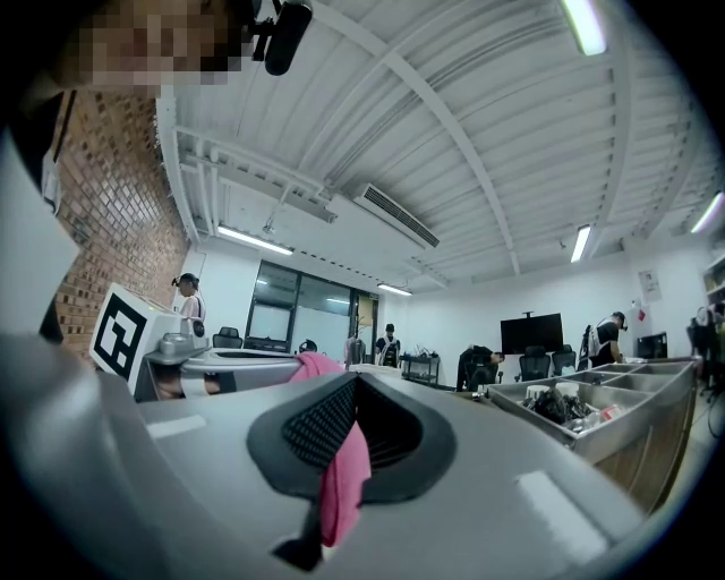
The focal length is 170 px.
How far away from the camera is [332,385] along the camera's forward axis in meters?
0.08

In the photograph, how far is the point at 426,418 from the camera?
0.06 metres

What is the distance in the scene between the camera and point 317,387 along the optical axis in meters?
0.07

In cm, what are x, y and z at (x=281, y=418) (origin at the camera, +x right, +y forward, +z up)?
(-2.9, 5.0, -5.0)

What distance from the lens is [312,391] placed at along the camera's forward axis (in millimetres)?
71

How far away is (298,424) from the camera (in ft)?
0.17

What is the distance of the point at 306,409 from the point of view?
0.189 ft

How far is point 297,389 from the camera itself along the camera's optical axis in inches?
2.80

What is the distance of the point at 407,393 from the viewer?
0.241ft

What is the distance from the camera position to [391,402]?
0.231 ft
